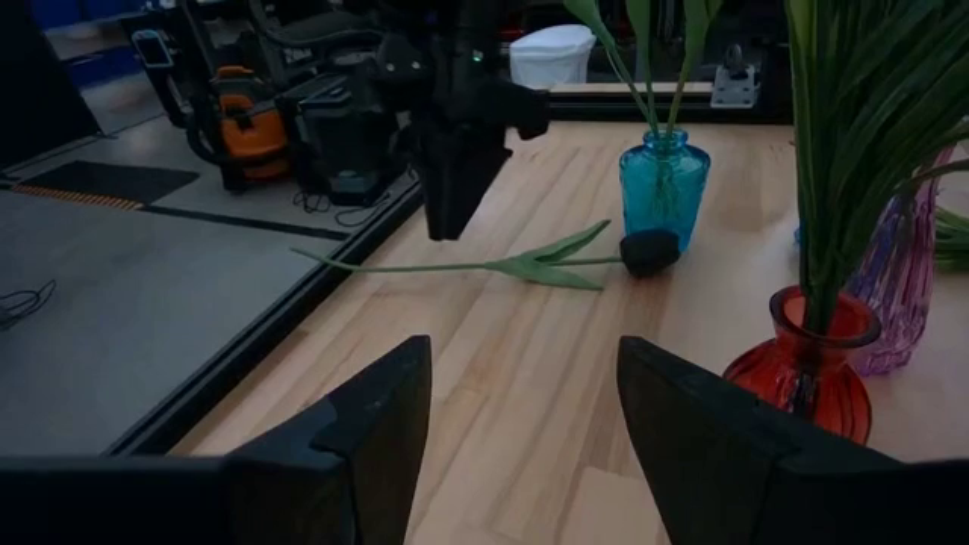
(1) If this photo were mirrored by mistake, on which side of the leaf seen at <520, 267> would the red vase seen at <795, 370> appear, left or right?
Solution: left
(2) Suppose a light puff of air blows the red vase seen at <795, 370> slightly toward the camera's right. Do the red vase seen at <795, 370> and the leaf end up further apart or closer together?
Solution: further apart
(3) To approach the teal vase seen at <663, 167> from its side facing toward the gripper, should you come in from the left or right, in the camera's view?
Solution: left
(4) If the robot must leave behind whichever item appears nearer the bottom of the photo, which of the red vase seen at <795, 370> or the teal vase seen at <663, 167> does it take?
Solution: the teal vase
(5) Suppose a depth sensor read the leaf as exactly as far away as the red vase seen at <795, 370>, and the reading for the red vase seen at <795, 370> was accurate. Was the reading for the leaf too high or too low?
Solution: too low
